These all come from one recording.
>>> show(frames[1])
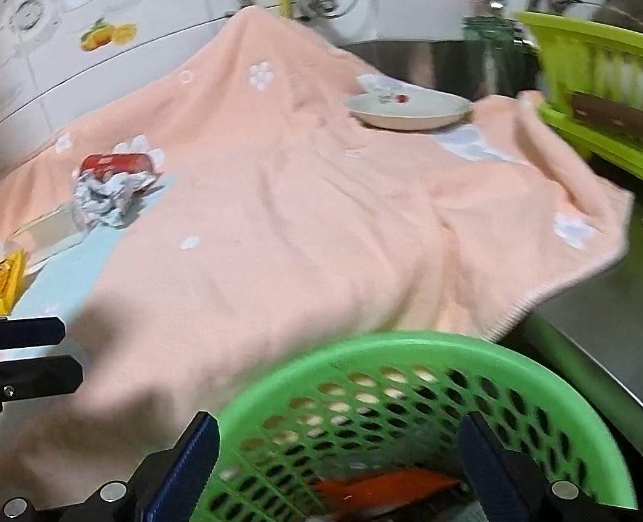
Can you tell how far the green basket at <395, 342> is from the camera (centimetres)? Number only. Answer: 24.4
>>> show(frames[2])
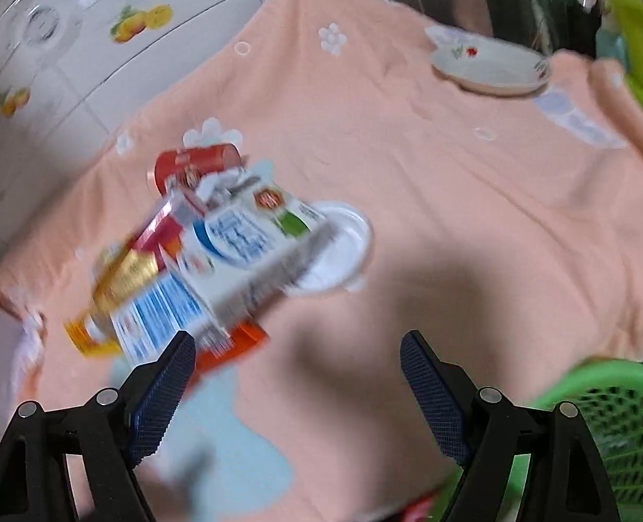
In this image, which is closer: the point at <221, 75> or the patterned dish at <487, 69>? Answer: patterned dish at <487, 69>
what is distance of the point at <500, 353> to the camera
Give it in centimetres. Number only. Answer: 16.7
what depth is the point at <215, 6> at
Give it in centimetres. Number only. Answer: 32.9
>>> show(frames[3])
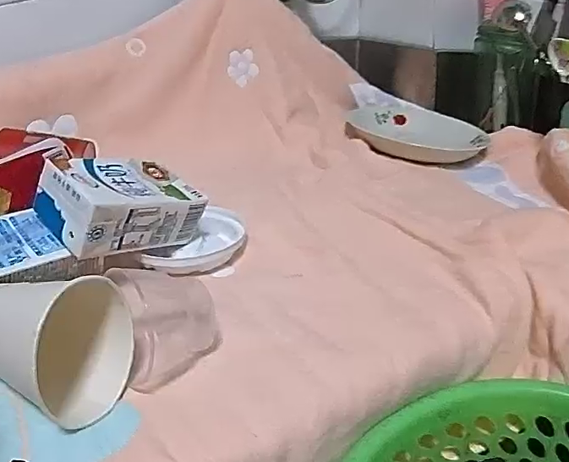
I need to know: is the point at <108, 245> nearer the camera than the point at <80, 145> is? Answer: Yes.
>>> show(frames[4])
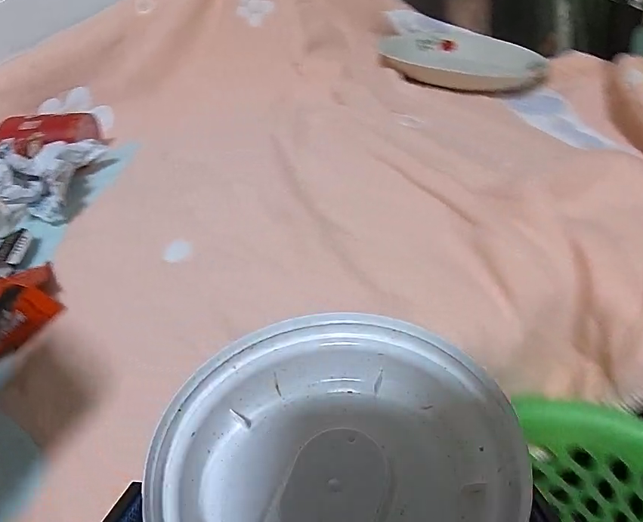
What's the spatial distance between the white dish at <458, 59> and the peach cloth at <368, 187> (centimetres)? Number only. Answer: 31.7
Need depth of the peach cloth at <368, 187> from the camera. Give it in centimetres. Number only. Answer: 28.6
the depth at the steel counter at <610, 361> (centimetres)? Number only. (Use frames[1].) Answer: 16.2
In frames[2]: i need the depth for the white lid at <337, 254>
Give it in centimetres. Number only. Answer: 24.6
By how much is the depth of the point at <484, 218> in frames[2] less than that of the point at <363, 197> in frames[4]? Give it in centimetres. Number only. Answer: 5.8
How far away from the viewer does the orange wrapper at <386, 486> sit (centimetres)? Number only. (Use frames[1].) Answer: 26.2
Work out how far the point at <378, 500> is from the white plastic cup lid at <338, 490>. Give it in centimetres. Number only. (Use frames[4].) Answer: 1.0
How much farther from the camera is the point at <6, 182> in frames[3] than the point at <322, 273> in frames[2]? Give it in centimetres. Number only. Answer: 9.9
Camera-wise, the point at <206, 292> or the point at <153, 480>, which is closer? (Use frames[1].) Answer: point at <153, 480>
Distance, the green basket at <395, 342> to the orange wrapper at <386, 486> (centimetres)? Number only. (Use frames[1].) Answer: 13.0
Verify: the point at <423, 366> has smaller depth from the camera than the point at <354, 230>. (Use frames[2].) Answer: Yes.
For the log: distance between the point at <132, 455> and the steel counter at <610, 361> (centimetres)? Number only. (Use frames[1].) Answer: 31.9
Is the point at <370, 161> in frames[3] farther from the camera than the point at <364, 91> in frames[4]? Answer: Yes.
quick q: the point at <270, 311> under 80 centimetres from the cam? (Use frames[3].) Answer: Yes.
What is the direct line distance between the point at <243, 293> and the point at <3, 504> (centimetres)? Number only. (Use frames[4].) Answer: 16.1
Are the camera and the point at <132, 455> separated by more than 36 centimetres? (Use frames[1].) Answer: No.
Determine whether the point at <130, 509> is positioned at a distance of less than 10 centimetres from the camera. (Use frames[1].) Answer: Yes.
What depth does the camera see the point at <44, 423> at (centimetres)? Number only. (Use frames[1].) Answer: 19.3
